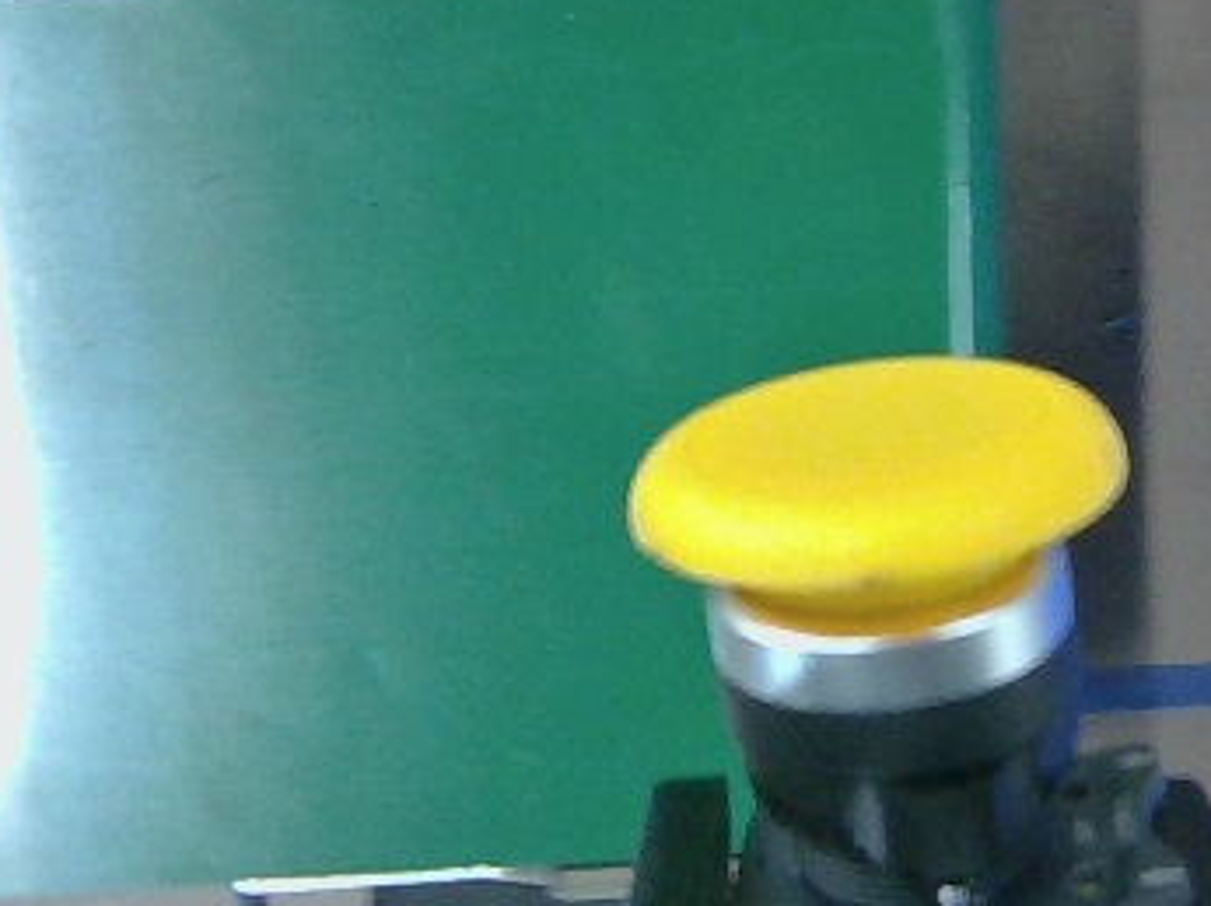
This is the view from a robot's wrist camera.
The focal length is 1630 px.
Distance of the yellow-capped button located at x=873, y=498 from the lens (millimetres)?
approximately 141 mm

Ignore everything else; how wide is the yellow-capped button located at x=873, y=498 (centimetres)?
approximately 4.5 cm

